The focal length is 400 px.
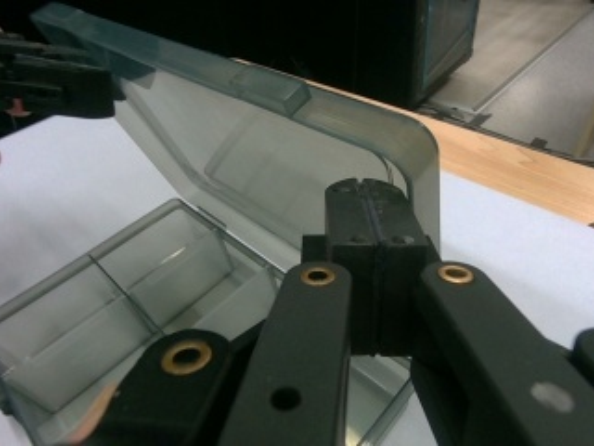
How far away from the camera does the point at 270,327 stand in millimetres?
60

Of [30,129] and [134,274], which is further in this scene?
[30,129]

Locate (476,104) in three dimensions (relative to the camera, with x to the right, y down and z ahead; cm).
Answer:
(77.8, -51.2, 168.6)

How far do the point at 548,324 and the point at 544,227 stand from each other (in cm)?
8.1

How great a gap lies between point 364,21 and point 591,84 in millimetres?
1151

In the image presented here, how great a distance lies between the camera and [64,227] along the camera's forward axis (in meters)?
0.344

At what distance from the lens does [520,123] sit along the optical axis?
1.549 meters

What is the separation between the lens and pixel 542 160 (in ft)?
1.165

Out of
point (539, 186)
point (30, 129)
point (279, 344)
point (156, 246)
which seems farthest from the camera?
point (30, 129)

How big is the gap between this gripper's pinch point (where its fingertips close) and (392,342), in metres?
0.034

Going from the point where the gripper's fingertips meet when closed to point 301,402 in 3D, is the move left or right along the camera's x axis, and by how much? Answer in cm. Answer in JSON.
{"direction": "left", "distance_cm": 1.8}

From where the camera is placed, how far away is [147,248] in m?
0.275

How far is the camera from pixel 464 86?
181.0cm

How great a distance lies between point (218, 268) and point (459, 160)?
247 millimetres

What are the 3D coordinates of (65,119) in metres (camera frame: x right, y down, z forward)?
(-0.265, -0.119, 0.487)

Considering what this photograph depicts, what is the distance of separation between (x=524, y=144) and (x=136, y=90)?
1579 millimetres

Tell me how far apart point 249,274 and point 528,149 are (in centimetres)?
29.0

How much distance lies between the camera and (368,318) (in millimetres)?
82

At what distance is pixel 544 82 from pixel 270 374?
7.050 feet

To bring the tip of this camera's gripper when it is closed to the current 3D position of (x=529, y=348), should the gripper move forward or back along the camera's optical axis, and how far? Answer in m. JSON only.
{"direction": "back", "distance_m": 0.059}

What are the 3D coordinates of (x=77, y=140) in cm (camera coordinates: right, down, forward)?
(-23.2, -8.8, 44.7)

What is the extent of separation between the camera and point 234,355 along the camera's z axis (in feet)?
0.201

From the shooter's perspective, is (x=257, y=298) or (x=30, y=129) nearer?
(x=257, y=298)

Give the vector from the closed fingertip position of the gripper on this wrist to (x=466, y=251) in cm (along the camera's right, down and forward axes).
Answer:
(9.8, 1.3, 15.6)

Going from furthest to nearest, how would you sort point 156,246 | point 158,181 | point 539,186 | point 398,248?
point 158,181 > point 539,186 > point 156,246 > point 398,248

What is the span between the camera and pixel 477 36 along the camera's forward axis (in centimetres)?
220.2

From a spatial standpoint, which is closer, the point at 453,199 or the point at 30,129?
the point at 453,199
